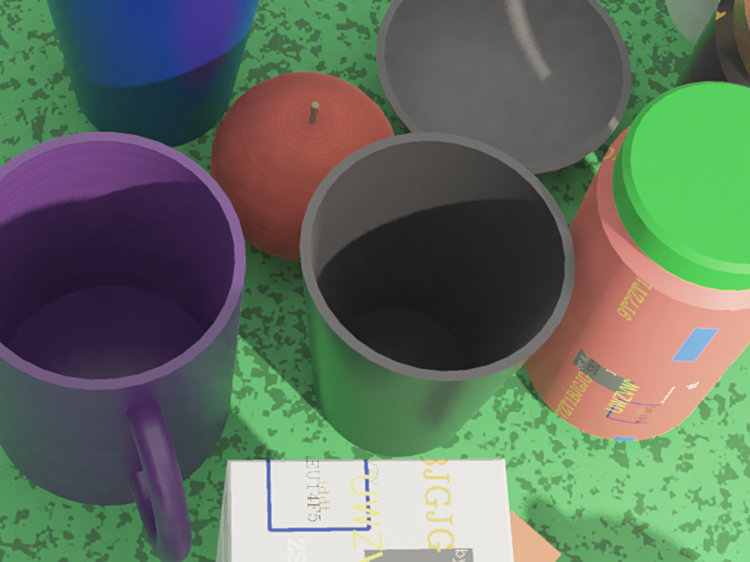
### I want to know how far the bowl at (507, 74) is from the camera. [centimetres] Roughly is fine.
About 61 cm.

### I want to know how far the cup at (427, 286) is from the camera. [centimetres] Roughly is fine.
About 55 cm.

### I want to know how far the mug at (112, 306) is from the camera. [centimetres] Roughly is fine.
About 55 cm.

